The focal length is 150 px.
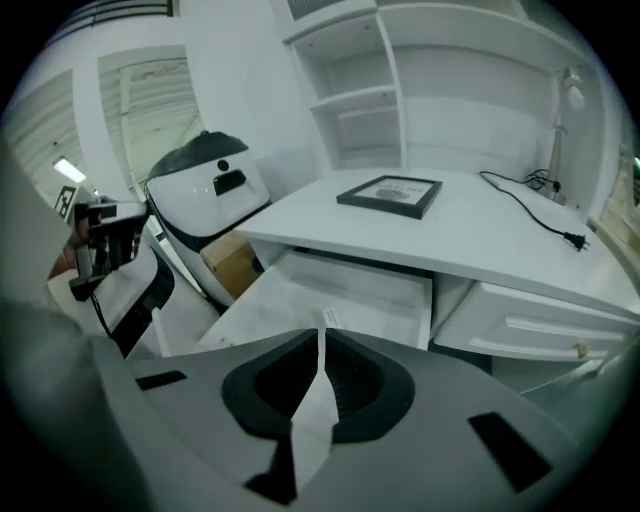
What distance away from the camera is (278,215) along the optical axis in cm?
29.6

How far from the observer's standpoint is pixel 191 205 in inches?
18.48

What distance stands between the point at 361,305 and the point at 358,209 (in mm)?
203

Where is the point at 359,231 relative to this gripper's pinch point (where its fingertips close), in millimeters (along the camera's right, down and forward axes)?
(59, -84, 87)

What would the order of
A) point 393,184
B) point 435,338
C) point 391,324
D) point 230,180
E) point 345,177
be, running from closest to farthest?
1. point 435,338
2. point 391,324
3. point 393,184
4. point 345,177
5. point 230,180

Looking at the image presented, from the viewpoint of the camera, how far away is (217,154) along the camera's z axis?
19.37 inches

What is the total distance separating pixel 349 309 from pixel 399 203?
0.232 m

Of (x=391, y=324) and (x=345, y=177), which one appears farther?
(x=345, y=177)

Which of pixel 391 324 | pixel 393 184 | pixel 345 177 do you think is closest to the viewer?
pixel 391 324

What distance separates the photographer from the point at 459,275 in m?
0.121

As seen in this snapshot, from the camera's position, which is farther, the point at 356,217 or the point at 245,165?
the point at 245,165

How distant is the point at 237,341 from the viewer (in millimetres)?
293

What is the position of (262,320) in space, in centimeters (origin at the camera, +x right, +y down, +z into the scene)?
(-13.7, 15.7, 33.2)

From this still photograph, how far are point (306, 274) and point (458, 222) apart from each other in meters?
0.346

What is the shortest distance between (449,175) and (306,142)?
2.146ft

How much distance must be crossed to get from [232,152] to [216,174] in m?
0.141

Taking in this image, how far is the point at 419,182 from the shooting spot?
0.961ft

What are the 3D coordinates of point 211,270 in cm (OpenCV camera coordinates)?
(-32.5, 4.7, 39.5)

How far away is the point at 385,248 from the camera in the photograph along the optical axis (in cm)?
15.8

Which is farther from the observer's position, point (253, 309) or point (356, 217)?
point (253, 309)

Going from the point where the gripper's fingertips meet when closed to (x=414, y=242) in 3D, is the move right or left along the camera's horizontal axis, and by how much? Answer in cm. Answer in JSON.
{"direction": "right", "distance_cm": 11.4}

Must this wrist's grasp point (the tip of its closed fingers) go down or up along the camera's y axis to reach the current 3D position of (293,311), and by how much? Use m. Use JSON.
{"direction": "down", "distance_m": 0.080}

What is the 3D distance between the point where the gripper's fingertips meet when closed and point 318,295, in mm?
258

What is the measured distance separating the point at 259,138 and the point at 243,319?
100.4 centimetres

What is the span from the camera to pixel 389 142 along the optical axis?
49.7cm

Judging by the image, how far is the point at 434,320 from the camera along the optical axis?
19.2cm

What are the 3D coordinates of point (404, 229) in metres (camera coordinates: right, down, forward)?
(0.108, -0.033, 0.177)
